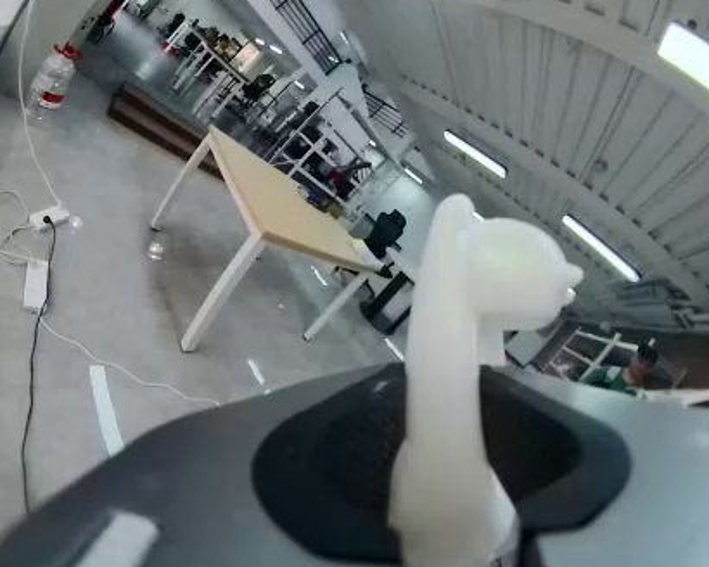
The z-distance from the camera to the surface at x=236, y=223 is 2.4 meters.
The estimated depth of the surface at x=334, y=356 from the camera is 1.9 meters.
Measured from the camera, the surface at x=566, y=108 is 1.4 meters away.
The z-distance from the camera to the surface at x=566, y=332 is 3.9 meters.
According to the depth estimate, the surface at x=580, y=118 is 1.3 meters from the camera.
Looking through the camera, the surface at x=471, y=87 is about 2.2 meters away.
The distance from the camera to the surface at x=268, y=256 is 2.4 meters.
